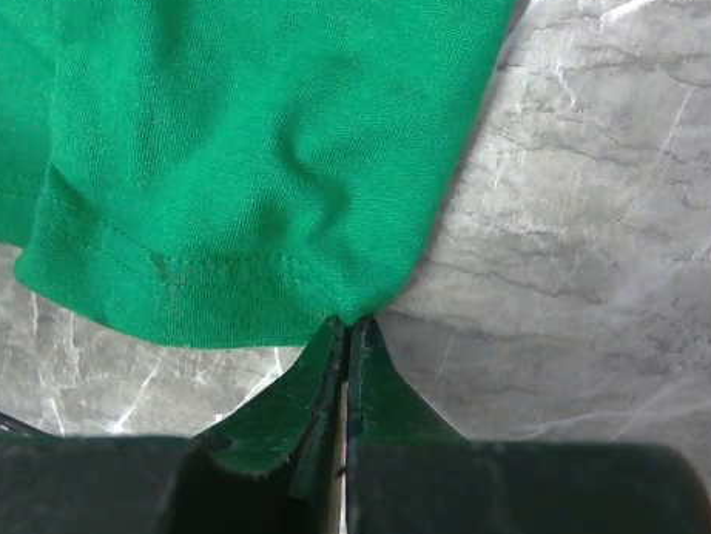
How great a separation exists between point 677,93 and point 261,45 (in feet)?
0.272

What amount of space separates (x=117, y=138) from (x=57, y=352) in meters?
0.089

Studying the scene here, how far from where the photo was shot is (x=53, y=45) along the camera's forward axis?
0.461ft

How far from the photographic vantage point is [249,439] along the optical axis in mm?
78

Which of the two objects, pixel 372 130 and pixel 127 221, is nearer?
pixel 372 130

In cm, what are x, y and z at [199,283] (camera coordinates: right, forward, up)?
(-3.8, 14.9, -0.4)

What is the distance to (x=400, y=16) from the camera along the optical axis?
0.117 m

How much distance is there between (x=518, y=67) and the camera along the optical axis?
11.4 centimetres

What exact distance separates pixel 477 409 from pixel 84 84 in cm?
12.1

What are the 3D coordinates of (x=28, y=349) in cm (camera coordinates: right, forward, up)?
(-10.7, 20.1, -2.7)

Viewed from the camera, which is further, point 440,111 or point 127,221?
point 127,221

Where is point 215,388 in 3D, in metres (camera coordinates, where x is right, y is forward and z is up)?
(-0.041, 0.178, -0.035)

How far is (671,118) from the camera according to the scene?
0.109m

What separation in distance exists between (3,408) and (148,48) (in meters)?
0.156

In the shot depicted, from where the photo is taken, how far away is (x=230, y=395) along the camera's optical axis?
0.177 m

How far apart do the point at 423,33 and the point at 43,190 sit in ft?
0.340

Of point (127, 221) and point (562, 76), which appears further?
point (127, 221)

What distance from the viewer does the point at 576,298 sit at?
129 mm

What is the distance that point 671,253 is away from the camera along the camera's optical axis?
0.388ft

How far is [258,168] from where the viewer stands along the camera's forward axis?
0.135m

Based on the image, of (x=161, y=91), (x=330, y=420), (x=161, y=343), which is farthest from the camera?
(x=161, y=343)

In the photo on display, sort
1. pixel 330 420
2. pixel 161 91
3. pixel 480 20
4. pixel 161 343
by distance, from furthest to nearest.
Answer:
pixel 161 343, pixel 161 91, pixel 480 20, pixel 330 420
